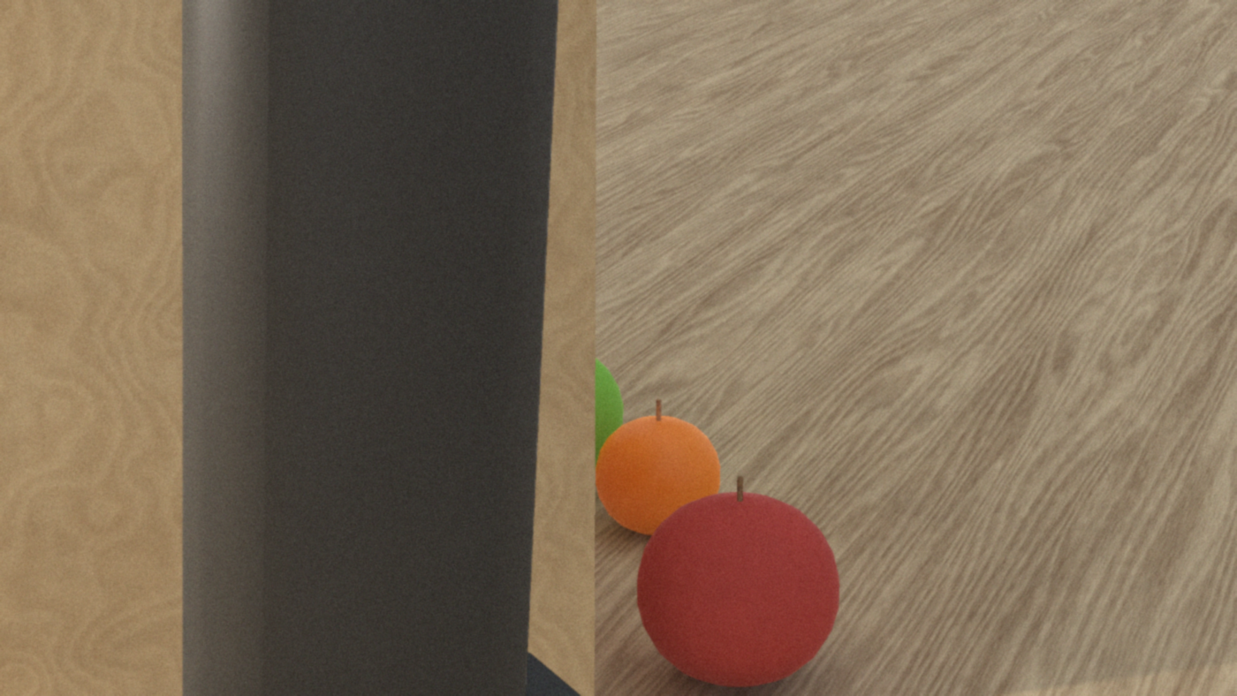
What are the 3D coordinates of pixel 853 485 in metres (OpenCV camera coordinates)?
(0.120, 0.070, 1.216)

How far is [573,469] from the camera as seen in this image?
882 mm

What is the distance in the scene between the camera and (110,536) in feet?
2.770

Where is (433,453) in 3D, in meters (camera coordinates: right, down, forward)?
(-0.038, 0.022, 0.494)

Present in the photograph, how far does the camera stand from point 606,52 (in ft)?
8.520

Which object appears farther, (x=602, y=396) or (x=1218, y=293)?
(x=1218, y=293)

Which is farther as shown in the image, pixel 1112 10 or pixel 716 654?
pixel 1112 10

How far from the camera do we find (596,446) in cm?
119.0

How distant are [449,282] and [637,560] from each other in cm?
63.8

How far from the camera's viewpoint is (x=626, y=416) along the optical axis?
1.326 meters

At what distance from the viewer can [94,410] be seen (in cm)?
83.1

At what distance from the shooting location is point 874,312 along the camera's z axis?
1.546m

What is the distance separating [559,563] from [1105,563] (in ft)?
1.092

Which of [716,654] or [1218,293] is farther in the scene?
[1218,293]

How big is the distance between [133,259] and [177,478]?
8.1 cm

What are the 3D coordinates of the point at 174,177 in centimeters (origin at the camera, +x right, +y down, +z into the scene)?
(-15.1, -5.8, 81.6)

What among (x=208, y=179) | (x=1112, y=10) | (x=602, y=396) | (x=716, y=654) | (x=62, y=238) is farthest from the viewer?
(x=1112, y=10)

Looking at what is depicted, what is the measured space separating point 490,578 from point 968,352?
38.28 inches

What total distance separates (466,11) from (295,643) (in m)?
0.139

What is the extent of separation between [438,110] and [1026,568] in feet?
2.254

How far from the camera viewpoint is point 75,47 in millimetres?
797

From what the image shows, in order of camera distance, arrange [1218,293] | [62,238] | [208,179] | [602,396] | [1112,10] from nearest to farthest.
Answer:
[208,179]
[62,238]
[602,396]
[1218,293]
[1112,10]

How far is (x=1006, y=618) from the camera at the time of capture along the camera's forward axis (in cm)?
104.5
